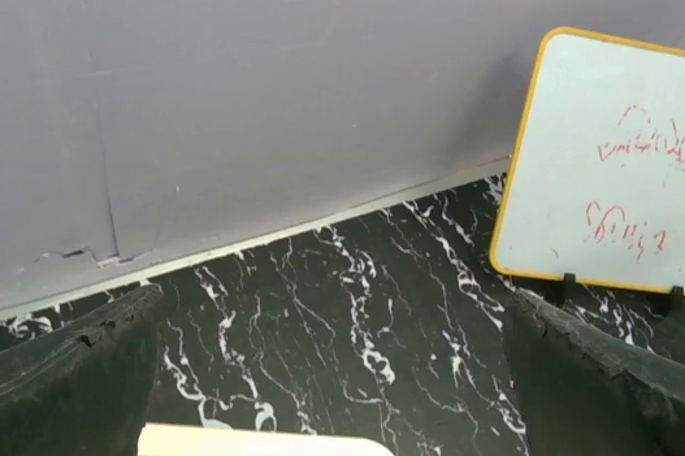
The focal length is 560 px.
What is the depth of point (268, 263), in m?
0.627
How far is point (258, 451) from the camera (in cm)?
25.9
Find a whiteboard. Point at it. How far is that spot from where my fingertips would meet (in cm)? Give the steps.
Where the fingertips would meet: at (333, 298), depth ≈ 14.9 cm
Whiteboard: at (660, 138), depth ≈ 63.7 cm
Ahead = object depth - fingertip depth = 63.7 - 14.9 = 48.8 cm
Right of the fingertips ≈ 36.7 cm
Down from the fingertips ≈ -12.4 cm
Total distance = √(ahead² + right² + down²) = √(48.8² + 36.7² + (-12.4)²) = 62.3 cm
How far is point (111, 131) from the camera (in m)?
0.458
